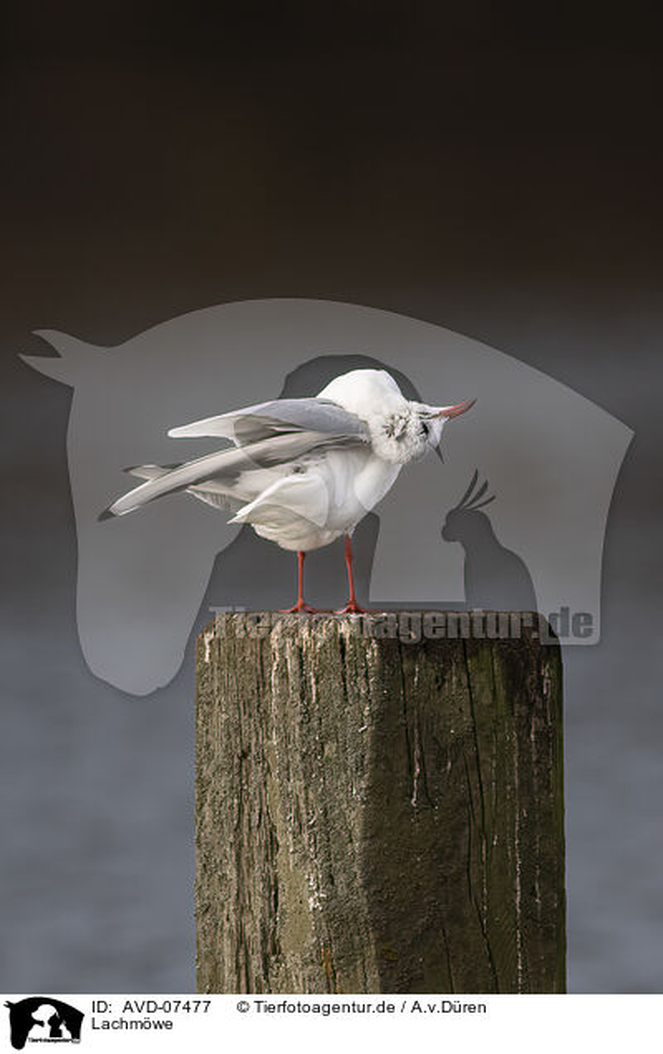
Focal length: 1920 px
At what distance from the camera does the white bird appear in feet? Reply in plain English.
Roughly 4.7 feet.

